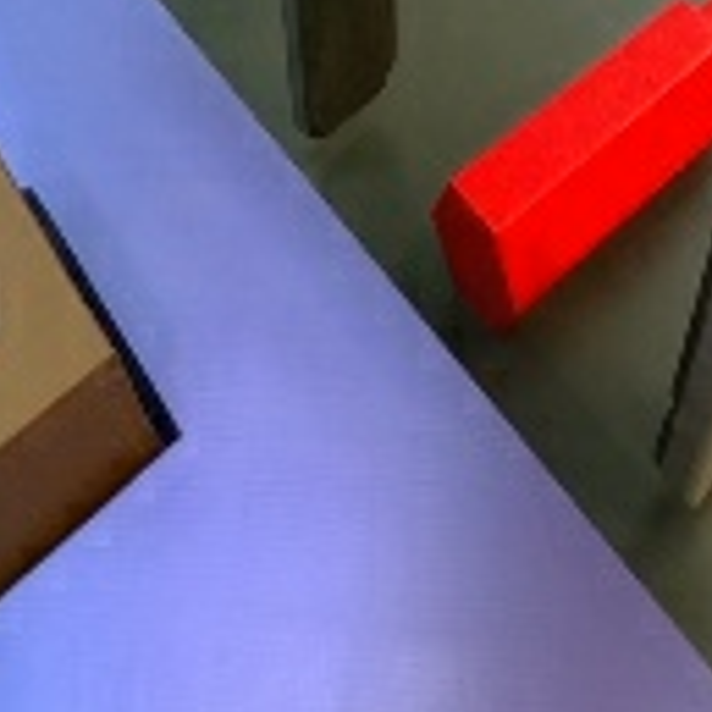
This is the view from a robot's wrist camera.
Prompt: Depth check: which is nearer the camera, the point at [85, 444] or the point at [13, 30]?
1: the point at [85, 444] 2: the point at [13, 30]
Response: 1: the point at [85, 444]

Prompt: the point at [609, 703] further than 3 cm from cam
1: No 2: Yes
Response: 2: Yes

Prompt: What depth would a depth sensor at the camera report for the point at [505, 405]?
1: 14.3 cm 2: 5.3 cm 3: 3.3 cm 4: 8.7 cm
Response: 1: 14.3 cm

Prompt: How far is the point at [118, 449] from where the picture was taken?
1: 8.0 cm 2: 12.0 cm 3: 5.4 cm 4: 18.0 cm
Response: 1: 8.0 cm

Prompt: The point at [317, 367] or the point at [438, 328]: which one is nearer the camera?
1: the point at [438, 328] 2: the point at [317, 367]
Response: 2: the point at [317, 367]

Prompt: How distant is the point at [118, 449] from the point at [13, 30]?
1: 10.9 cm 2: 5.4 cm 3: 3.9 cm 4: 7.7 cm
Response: 2: 5.4 cm

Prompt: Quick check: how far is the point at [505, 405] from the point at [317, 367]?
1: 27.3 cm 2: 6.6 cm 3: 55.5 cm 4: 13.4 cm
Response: 2: 6.6 cm

